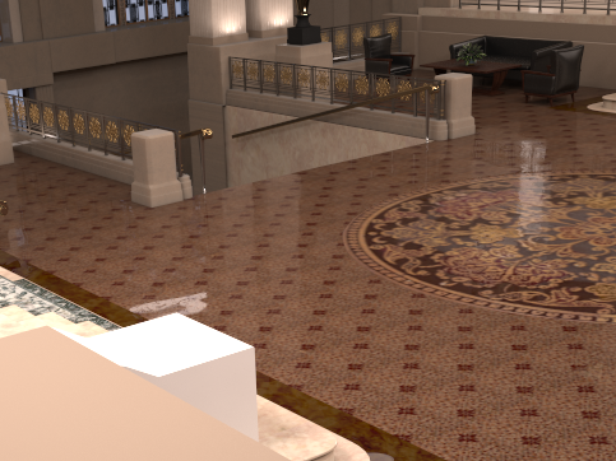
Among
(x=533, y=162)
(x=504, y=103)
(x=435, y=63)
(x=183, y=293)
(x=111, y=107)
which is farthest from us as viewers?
(x=111, y=107)

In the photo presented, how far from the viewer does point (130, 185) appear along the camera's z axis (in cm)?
1417

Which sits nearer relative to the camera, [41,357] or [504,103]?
[41,357]

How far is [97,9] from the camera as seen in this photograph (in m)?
25.6

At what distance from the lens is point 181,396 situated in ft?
20.5

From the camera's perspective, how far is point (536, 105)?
1816cm

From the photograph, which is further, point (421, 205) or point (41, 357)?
point (421, 205)

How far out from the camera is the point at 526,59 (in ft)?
65.4

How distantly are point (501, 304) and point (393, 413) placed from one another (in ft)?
7.64

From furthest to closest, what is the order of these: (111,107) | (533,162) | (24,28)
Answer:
(111,107) → (24,28) → (533,162)

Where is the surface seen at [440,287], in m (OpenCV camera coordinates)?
(1.14, 0.51, 10.01)

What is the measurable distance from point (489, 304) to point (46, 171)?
769 cm

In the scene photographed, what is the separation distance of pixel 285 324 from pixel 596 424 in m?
2.81

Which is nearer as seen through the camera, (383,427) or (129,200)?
(383,427)

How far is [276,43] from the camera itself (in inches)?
791

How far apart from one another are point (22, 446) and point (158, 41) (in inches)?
872

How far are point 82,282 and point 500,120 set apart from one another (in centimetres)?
851

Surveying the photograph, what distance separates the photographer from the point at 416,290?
32.6 feet

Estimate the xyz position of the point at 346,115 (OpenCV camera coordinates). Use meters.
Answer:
(0.54, -1.69, 17.30)

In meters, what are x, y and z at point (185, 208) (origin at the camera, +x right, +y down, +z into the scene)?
(-1.40, -0.26, 12.96)

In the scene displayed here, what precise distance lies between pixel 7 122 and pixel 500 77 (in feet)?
26.5

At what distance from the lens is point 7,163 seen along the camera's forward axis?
1574 centimetres

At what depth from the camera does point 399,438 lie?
23.4ft
